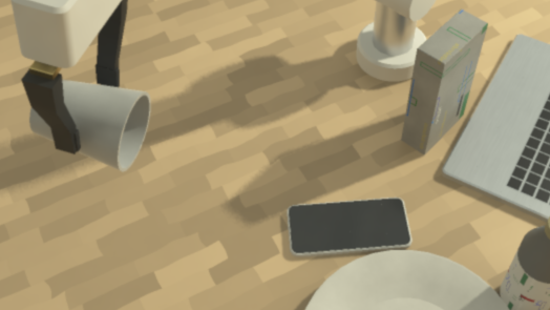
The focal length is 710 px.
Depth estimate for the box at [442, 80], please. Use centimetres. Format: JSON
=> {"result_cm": 82.6}
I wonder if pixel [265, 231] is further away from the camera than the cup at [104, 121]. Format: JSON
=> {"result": true}
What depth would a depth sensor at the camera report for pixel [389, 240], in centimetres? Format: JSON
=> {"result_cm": 85.6}
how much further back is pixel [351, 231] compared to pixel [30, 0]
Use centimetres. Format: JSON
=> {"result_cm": 40.3}
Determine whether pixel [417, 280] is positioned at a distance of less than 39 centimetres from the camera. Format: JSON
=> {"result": false}
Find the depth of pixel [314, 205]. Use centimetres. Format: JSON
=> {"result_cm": 89.0}
